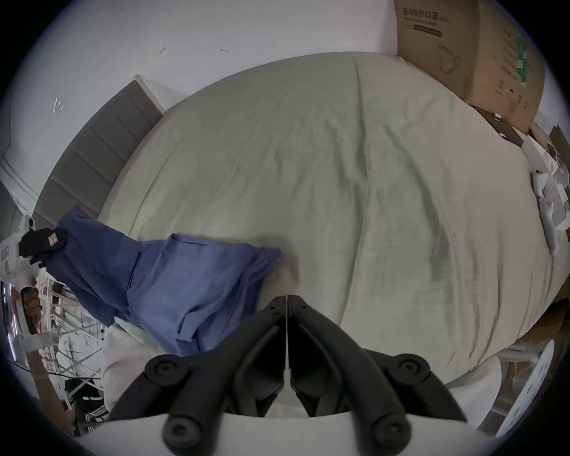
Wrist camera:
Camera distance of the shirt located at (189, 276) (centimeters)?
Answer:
20.0cm
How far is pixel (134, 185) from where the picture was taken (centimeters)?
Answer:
41.1cm
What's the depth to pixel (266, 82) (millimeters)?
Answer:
453mm
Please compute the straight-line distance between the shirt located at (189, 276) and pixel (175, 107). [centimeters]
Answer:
110.0cm
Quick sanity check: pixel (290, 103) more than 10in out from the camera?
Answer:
yes
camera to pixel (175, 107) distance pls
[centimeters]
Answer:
74.4cm
